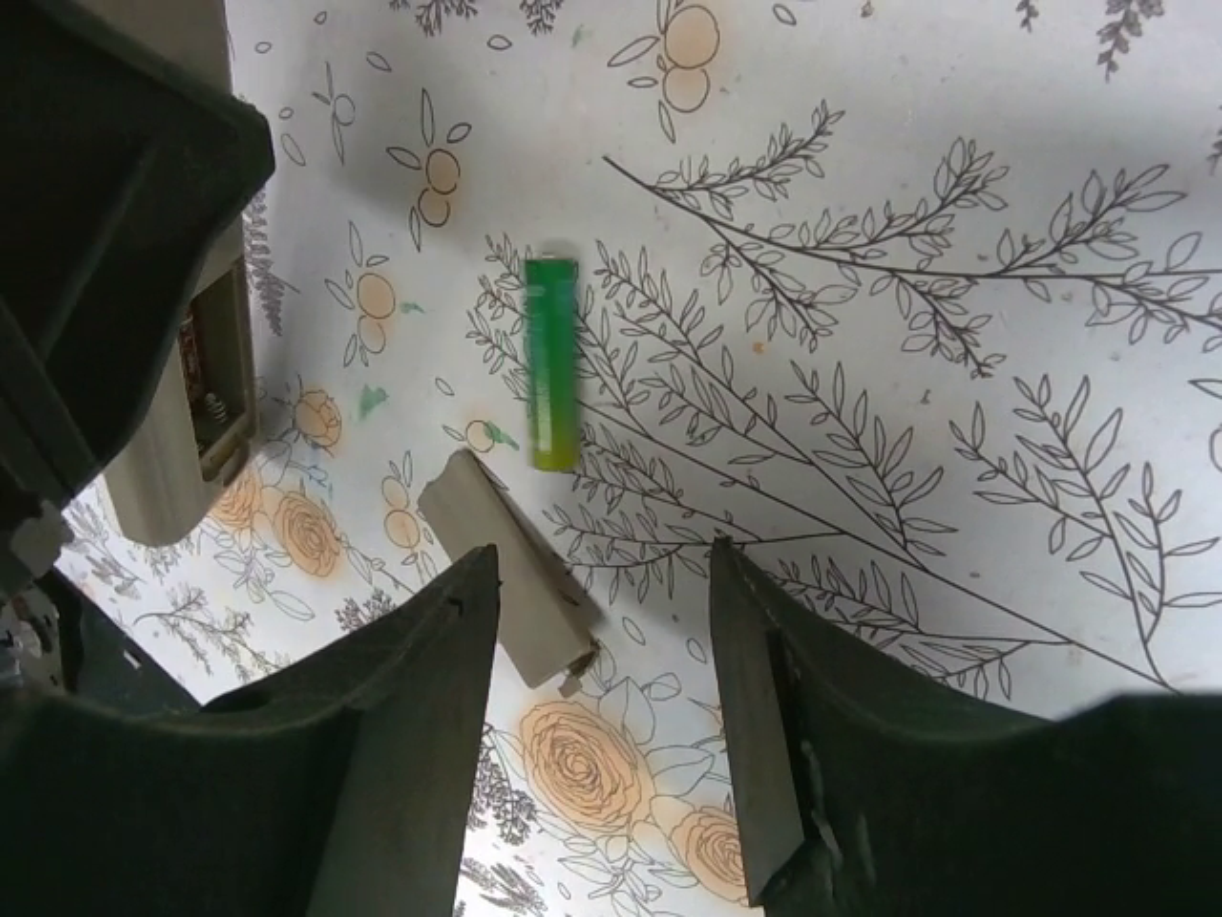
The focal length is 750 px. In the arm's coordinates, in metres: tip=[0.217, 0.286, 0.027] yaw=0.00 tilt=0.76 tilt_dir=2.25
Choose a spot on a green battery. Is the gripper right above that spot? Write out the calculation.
Green battery: at (548, 276)
Spot straight below the gripper: (640, 538)
Error right in the image ≈ -0.016 m
Error up in the image ≈ 0.055 m
Image right, in the arm's axes = (cos(yaw), sin(yaw)) = (cos(0.00), sin(0.00)) = (1.000, 0.000)
Image up, in the arm's axes = (-sin(yaw), cos(yaw)) = (0.000, 1.000)
Move = error right × image right + error up × image up = -0.016 × (1.000, 0.000) + 0.055 × (0.000, 1.000) = (-0.016, 0.055) m
Goal = tip + move = (0.217, 0.286) + (-0.016, 0.055) = (0.201, 0.341) m
Distance to move = √((-0.016)² + 0.055²) = 0.057 m
Lined up (within 0.02 m)? 0.057 ≥ 0.02, so no
